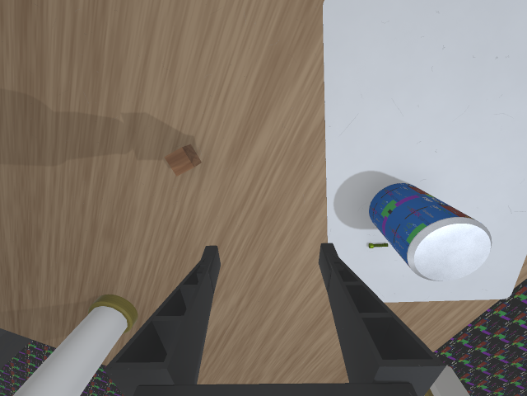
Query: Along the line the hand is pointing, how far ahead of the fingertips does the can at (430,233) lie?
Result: 62 millimetres
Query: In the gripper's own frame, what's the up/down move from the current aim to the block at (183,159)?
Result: Up 4 millimetres
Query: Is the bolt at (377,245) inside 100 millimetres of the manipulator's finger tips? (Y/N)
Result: N
